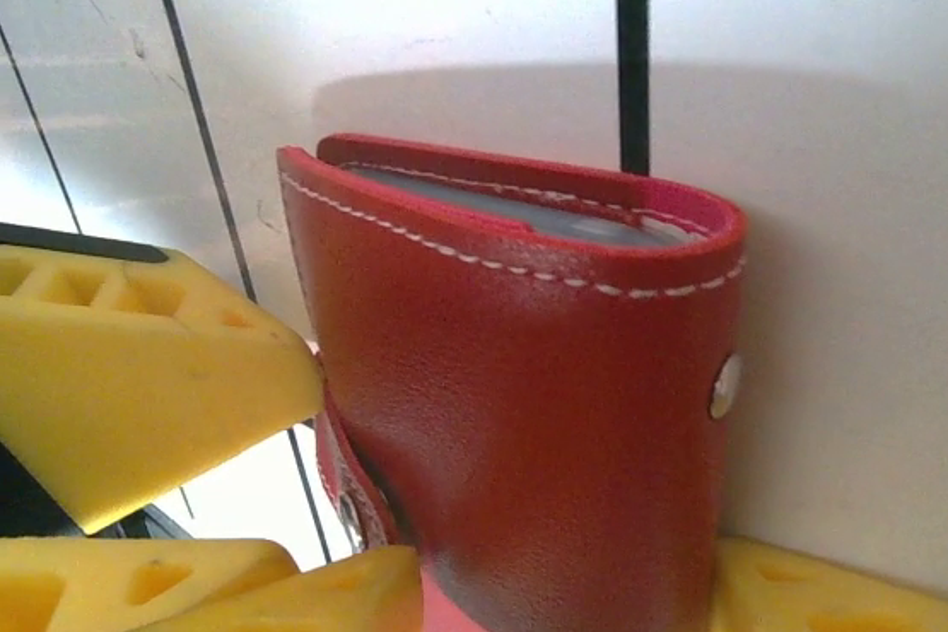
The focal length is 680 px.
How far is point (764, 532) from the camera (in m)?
0.09
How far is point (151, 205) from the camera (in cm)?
16.6
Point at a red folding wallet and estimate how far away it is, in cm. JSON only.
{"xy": [533, 380], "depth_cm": 6.7}
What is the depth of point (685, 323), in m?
0.06
